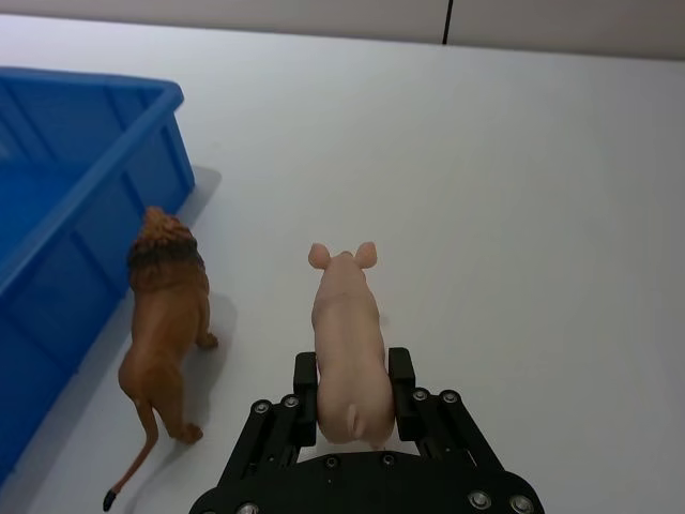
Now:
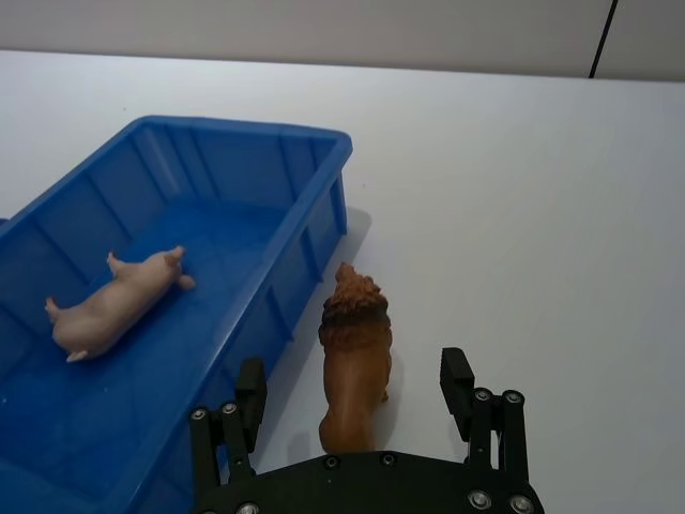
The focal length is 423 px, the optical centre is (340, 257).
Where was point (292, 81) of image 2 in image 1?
[152, 43]
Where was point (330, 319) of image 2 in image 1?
[132, 262]
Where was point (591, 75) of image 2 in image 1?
[444, 42]
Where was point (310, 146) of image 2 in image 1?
[141, 97]
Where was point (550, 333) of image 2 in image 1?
[381, 273]
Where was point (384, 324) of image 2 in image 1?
[193, 265]
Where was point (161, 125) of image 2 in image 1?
out of view
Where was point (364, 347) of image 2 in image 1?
[168, 287]
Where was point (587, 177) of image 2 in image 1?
[429, 133]
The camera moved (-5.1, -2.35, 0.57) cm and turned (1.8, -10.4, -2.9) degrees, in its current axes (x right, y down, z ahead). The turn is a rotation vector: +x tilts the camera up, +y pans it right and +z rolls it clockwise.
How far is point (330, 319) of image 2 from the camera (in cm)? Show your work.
Match in image 1: (132, 262)
Lens distortion: small
With the camera's turn undone = (132, 262) rotated by (-1.8, 10.4, 2.9) degrees = (220, 267)
Parallax in x = 220 − 330 = -110 px
Pixels from centre = 220 − 340 = -120 px
Depth = (focal length × move right − pixels from centre × move ahead) / parallax = (423 × (-5.1) − (-120) × 0.57) / (-110) = (-2157.3 − (-68.4)) / (-110) = -2088.9 / (-110) = 19.0 cm
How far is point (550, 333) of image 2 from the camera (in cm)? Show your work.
Match in image 1: (381, 273)
Lens distortion: small
With the camera's turn undone = (381, 273) rotated by (-1.8, 10.4, 2.9) degrees = (460, 291)
Parallax in x = 460 − 550 = -90 px
Pixels from centre = 460 − 340 = 120 px
Depth = (focal length × move right − pixels from centre × move ahead) / parallax = (423 × (-5.1) − 120 × 0.57) / (-90) = (-2157.3 − 68.4) / (-90) = -2225.7 / (-90) = 24.7 cm
